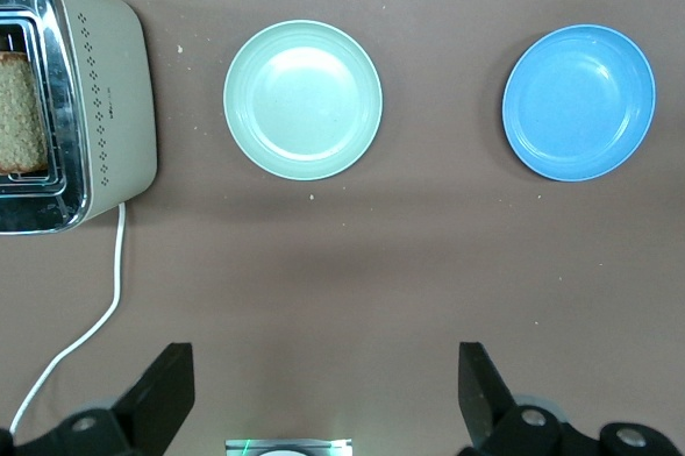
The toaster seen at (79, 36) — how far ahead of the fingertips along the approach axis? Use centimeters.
26.8 cm ahead.
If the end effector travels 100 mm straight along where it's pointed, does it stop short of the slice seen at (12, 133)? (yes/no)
Yes
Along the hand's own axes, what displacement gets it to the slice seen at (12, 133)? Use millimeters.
Move 297 mm to the left, 85 mm up and 242 mm forward.
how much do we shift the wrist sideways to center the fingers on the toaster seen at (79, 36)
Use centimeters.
Estimate: 24.8 cm to the left.
